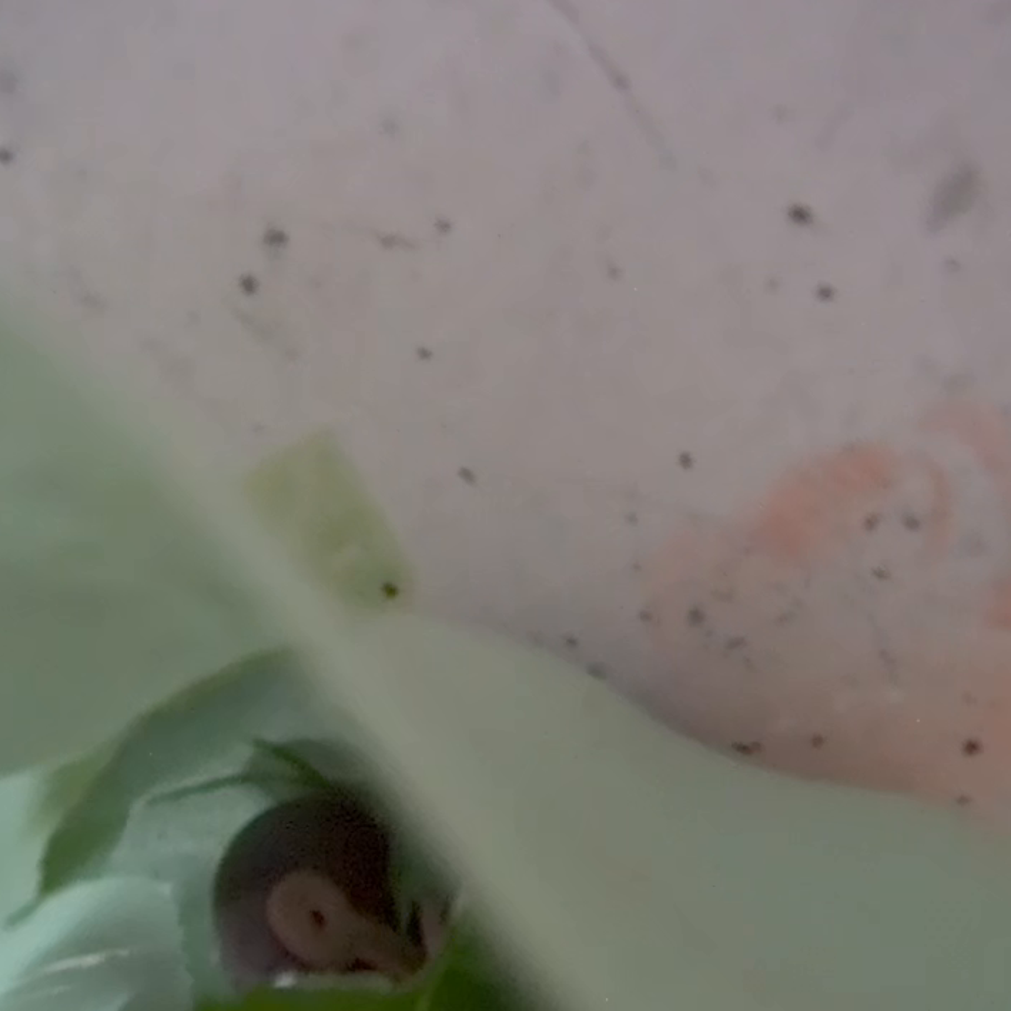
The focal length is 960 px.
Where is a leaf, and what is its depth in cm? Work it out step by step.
Pixel: (307, 492)
Opposite edges: (280, 450), (378, 606)
Apparent size = √((378 - 280)² + (606 - 450)²) = 184 px
True size ≈ 1.7 cm
Depth = focal length · true size / apparent size = 960 · 1.7 / 184 = 8.9 cm
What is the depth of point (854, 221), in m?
0.070
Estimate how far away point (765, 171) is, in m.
0.070
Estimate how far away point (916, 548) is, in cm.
8.0
